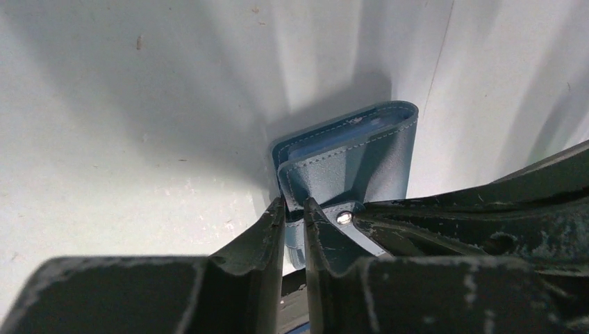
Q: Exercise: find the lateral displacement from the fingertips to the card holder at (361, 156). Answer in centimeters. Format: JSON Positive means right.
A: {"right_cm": 3}
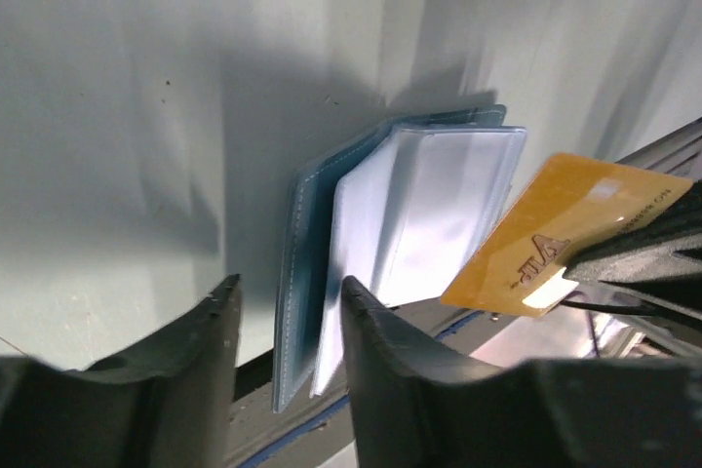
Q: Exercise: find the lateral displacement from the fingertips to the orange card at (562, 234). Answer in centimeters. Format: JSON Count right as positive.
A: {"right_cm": 10}
